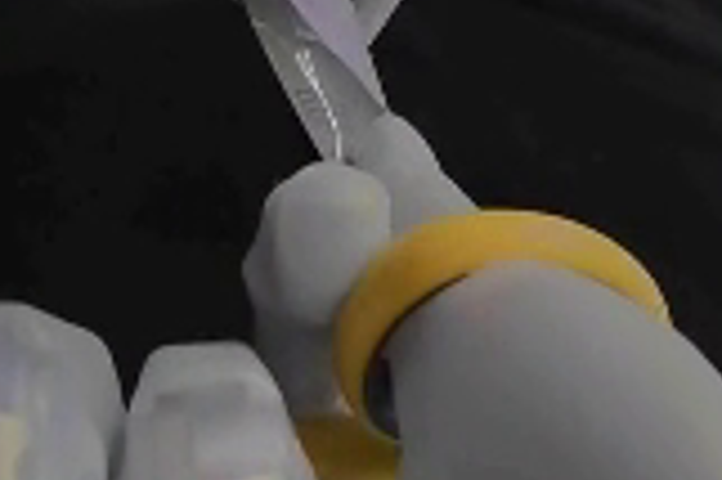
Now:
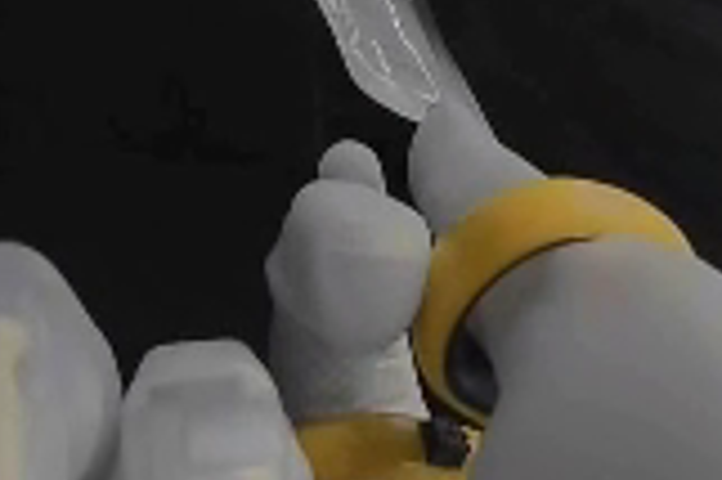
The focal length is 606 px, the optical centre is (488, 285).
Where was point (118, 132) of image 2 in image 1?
[165, 219]
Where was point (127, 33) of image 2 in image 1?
[175, 122]
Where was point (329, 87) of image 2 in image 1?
hidden
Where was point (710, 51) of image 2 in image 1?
out of view
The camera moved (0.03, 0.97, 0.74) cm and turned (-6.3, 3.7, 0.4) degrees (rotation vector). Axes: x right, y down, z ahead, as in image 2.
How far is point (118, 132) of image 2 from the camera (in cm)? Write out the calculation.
Same point in image 1: (165, 219)
Lens distortion: too large to triangulate
Depth ~ 55.7 cm
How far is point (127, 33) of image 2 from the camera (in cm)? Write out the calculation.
Same point in image 1: (175, 122)
Lens distortion: too large to triangulate
Depth ~ 59.6 cm
